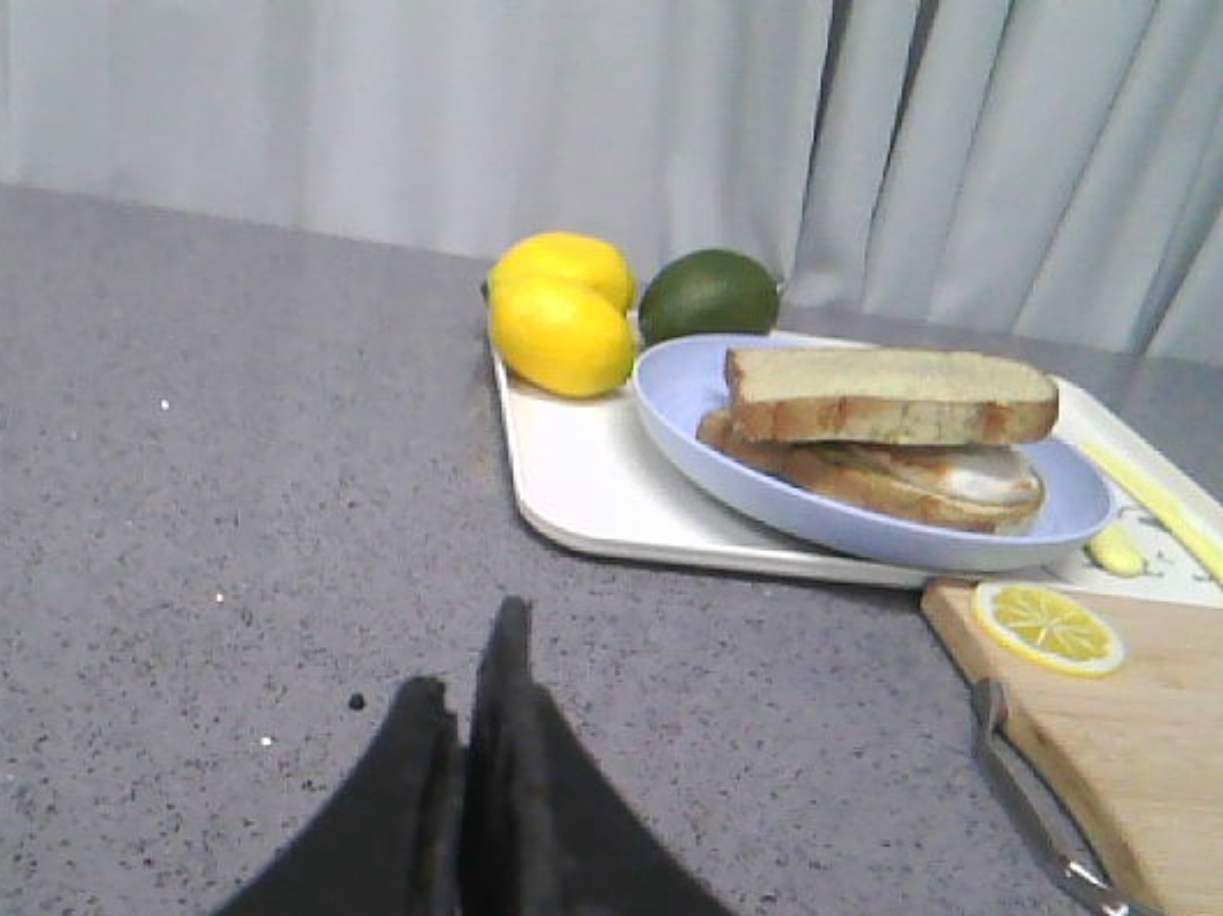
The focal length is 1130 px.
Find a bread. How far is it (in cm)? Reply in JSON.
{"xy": [870, 394], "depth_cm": 48.9}
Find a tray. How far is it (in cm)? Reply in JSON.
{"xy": [599, 491], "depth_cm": 51.6}
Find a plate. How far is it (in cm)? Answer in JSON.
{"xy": [680, 371], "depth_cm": 60.2}
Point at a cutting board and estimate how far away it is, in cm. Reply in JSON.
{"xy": [1127, 741], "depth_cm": 39.7}
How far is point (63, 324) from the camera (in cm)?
57.7
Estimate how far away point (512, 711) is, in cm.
10.9
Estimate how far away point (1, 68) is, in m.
0.699
